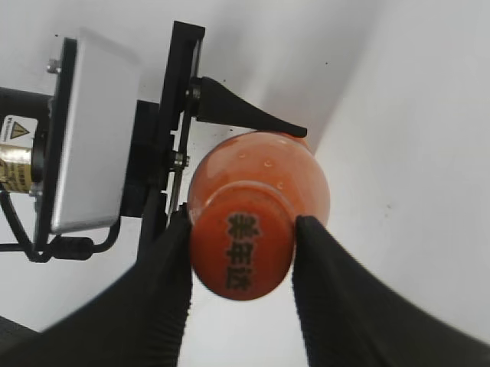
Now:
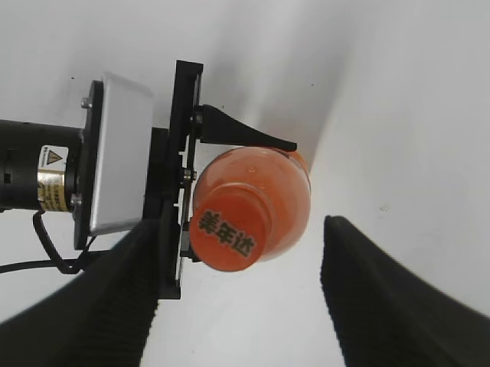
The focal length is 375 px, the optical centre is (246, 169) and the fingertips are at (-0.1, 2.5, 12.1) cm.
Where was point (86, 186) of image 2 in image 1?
[48, 174]
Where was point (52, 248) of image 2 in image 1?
[21, 230]
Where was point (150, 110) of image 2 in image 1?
[136, 80]
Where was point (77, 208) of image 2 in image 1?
[38, 199]
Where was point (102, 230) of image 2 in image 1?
[67, 229]
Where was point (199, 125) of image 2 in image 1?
[196, 100]
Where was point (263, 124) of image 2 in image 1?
[268, 102]
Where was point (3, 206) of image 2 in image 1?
out of view
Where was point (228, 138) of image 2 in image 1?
[231, 118]
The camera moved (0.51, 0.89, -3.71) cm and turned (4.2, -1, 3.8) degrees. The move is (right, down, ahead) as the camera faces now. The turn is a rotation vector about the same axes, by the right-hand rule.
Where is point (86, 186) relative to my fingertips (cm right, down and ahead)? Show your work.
Match in image 1: (48, 174)
Lens distortion: small
Corrected for the turn = (48, 174) rotated by (-4.2, 1, -3.8) degrees = (57, 214)
Disparity in x = 57 - 86 = -29 px
Pixels from centre = 57 - 246 = -189 px
Depth = (focal length × move right - pixels from centre × move ahead) / disparity = (375 × 0.51 - (-189) × (-3.71)) / (-29) = (191.25 - 701.19) / (-29) = -509.94 / (-29) = 17.6 cm
Right of the camera = (x - centre x) × depth / focal length = (86 - 246) × 17.6 / 375 = -7.5 cm
Down from the camera = (y - centre y) × depth / focal length = (186 - 169) × 17.6 / 375 = 0.8 cm
From the fingertips = (right, down, depth) - fingertips = (-7.5, 0.8, 17.6) - (-0.1, 2.5, 12.1) = (-7.4, -1.7, 5.5) cm
Between the fingers? no
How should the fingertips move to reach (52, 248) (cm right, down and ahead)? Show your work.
Match in image 1: (21, 230)
Lens distortion: small
Corrected for the turn = (21, 230) rotated by (-4.2, 1, -3.8) degrees = (32, 273)
Disparity in y = 273 - 248 = 25 px
Pixels from centre = 273 - 169 = 104 px
Depth = (focal length × move down - pixels from centre × move ahead) / disparity = (375 × 0.89 - 104 × (-3.71)) / 25 = (333.75 - (-385.84)) / 25 = 719.59 / 25 = 28.8 cm
Right of the camera = (x - centre x) × depth / focal length = (52 - 246) × 28.8 / 375 = -14.9 cm
Down from the camera = (y - centre y) × depth / focal length = (248 - 169) × 28.8 / 375 = 6.1 cm
From the fingertips = (right, down, depth) - fingertips = (-14.9, 6.1, 28.8) - (-0.1, 2.5, 12.1) = (-14.8, 3.6, 16.7) cm
Between the fingers? no
